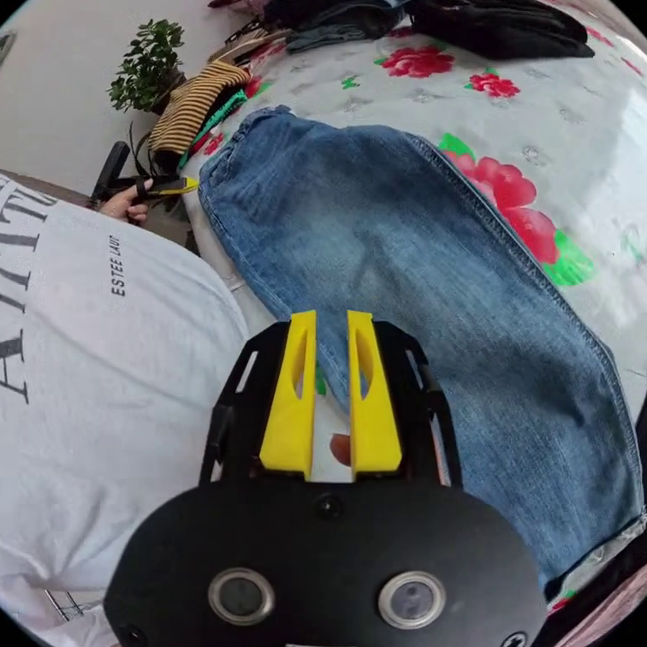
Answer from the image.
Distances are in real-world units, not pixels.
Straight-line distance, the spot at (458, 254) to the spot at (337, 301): 15.0 cm.
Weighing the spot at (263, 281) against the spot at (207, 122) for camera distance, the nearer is the spot at (263, 281).
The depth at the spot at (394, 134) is 22.3 cm.
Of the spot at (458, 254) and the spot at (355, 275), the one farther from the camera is the spot at (355, 275).
